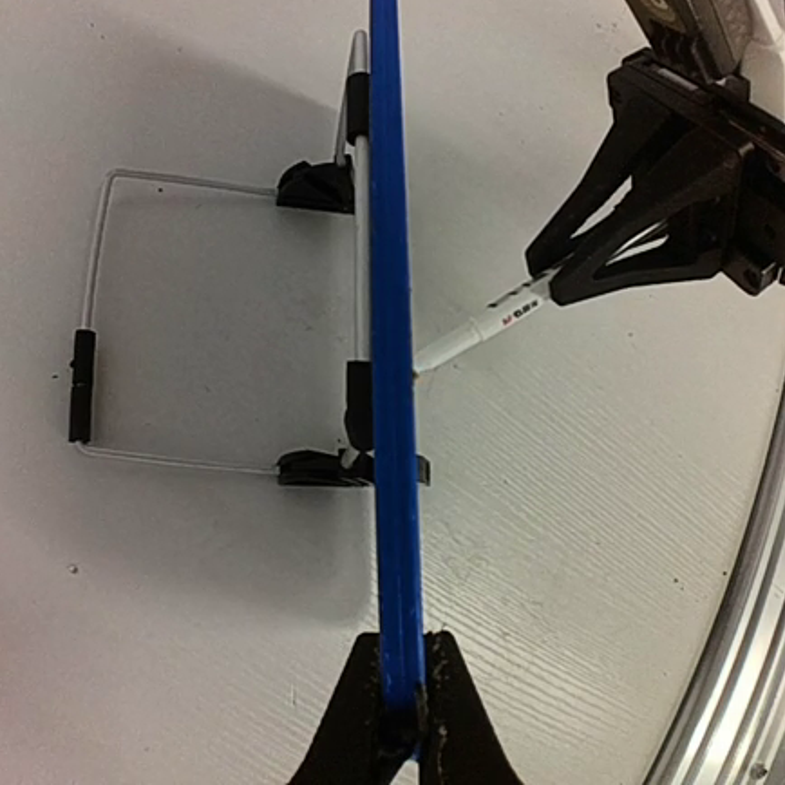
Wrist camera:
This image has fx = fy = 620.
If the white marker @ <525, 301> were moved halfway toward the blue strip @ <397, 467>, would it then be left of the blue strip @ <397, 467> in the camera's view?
No
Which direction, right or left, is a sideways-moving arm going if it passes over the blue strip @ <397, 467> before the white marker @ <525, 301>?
Right
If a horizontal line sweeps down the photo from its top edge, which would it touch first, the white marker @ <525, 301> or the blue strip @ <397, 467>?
The white marker
